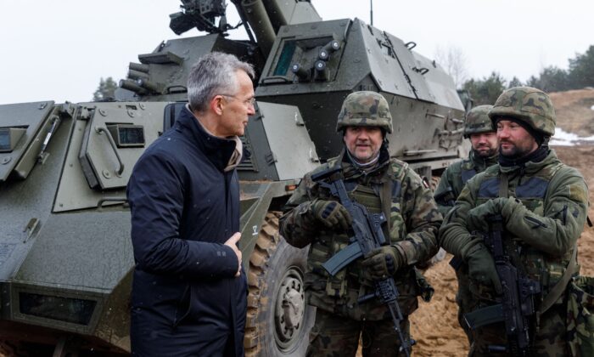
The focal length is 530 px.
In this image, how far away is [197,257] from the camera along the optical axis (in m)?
1.88

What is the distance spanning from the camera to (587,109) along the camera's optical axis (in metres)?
25.4

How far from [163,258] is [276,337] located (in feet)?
7.73

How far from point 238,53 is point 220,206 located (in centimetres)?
475

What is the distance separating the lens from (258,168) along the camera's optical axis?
165 inches

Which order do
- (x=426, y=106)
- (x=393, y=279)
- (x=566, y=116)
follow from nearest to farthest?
(x=393, y=279) < (x=426, y=106) < (x=566, y=116)

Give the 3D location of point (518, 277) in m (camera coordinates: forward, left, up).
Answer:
(2.53, -1.05, -0.47)

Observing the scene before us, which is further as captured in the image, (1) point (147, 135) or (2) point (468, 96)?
(2) point (468, 96)

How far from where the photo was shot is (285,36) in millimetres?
5719

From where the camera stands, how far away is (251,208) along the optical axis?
3680 millimetres

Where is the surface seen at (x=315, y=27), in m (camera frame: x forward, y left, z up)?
(5.66, -0.19, 1.60)

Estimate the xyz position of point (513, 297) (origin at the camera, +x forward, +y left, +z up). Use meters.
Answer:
(2.50, -1.02, -0.56)

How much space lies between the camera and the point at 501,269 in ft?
8.36

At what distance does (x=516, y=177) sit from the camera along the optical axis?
8.94ft

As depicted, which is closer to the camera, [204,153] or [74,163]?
[204,153]

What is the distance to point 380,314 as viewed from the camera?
2.70 meters

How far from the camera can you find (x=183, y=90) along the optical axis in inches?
229

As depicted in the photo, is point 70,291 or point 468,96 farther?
point 468,96

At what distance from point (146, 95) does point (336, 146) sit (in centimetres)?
231

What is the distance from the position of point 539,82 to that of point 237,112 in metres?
36.0

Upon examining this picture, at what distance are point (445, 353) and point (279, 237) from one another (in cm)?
173

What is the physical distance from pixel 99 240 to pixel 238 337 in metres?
1.23

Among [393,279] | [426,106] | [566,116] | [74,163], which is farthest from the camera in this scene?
[566,116]
